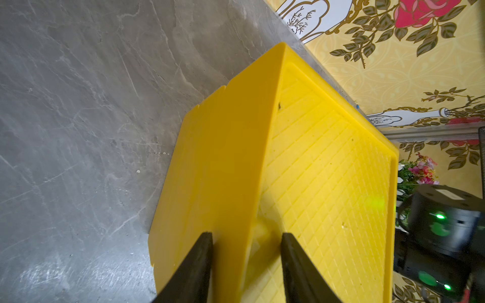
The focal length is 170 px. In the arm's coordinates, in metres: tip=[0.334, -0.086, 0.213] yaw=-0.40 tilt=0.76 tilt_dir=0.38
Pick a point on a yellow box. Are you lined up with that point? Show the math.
Yellow box: pixel (282, 162)
Going straight down, the gripper lands at: (243, 243)
Error right in the image ≈ 0.020 m
Error up in the image ≈ 0.042 m
Image right, in the arm's axes = (cos(yaw), sin(yaw)) = (cos(-0.40), sin(-0.40)) = (0.921, -0.389)
Image up, in the arm's axes = (-sin(yaw), cos(yaw)) = (0.389, 0.921)
Move = error right * image right + error up * image up = 0.020 * (0.921, -0.389) + 0.042 * (0.389, 0.921) = (0.035, 0.031) m
New position = tip + move = (0.334, -0.086) + (0.035, 0.031) = (0.369, -0.055) m
Distance to move = sqrt(0.035^2 + 0.031^2) = 0.047 m
Lined up (within 0.02 m)? 0.047 >= 0.02, so no
